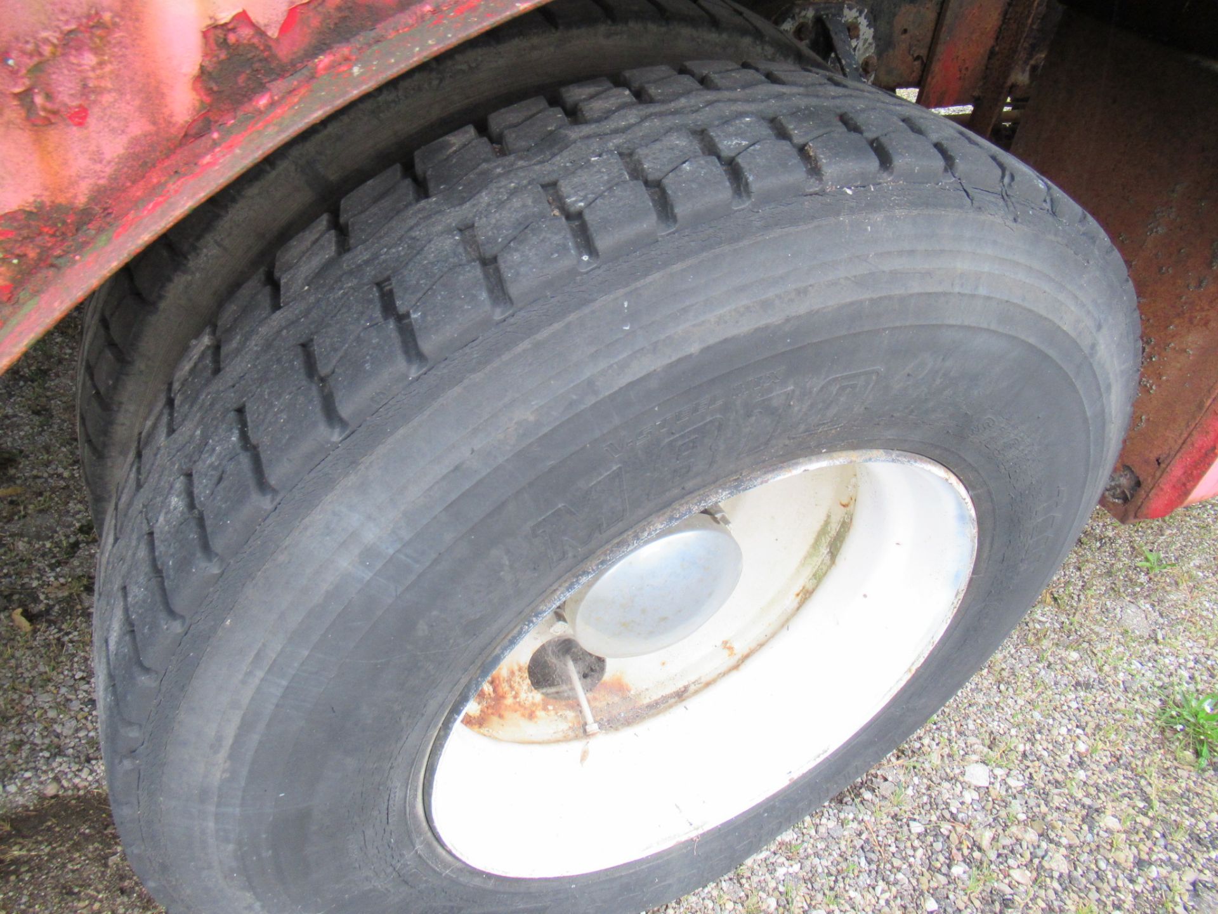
Query: I'd like the real length of the white painted wheel disc, please. Answer in a sentence.
Result: In the real world, the longest dimension of the white painted wheel disc is about 0.68 m.
Query: How far into the scene is the valve stem, counting from the camera? Answer in a sentence.
Result: The valve stem is at a depth of 1.21 m.
Query: What length does the chrome hub cap have? Answer in a sentence.
Result: The true length of the chrome hub cap, not its pixel size, is 0.18 m.
Query: Camera-wise, the chrome hub cap or the white painted wheel disc, which is closer? Answer in a sentence.
Result: Of the chrome hub cap and the white painted wheel disc, the camera is closer to the chrome hub cap.
